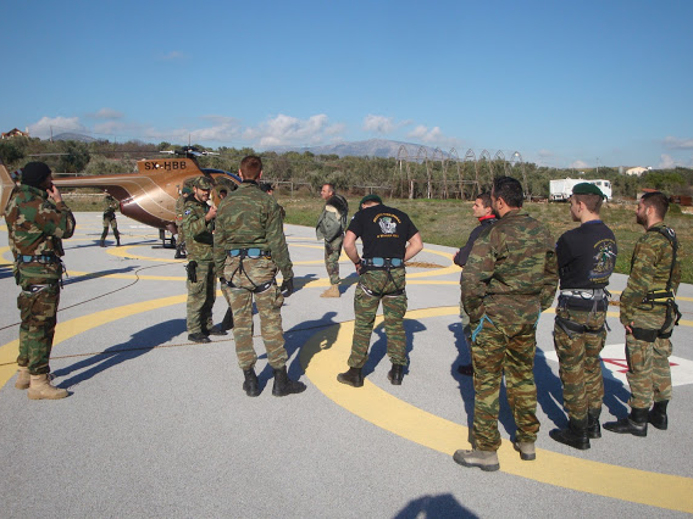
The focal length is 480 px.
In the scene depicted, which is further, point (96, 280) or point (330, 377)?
point (96, 280)

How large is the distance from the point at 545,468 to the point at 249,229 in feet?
10.9

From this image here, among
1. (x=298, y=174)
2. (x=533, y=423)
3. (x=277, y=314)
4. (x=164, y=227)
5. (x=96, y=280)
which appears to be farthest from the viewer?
(x=298, y=174)

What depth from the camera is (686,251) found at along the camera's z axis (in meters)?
17.4

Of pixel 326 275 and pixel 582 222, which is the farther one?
pixel 326 275

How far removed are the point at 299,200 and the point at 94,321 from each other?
1353 inches

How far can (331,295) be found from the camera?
371 inches

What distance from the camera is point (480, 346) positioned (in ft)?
11.9

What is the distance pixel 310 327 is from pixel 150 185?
10067 millimetres

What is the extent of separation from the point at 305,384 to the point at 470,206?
31.0m

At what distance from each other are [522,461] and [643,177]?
283 feet

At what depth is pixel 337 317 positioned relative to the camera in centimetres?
793

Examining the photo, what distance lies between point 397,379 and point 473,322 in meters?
1.72

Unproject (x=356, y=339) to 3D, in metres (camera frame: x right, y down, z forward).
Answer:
(0.11, 0.85, 5.04)

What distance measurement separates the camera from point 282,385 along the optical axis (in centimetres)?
486

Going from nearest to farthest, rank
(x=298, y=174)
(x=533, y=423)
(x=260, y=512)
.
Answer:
1. (x=260, y=512)
2. (x=533, y=423)
3. (x=298, y=174)

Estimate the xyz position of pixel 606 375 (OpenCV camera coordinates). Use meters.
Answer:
(3.11, 1.39, 5.67)

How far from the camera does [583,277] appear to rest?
3922mm

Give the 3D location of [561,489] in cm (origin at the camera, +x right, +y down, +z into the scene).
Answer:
(155, 166, 342)

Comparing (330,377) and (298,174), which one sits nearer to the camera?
(330,377)

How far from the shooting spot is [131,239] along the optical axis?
1925cm

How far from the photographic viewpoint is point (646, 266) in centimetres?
416

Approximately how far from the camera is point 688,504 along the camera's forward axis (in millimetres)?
3278
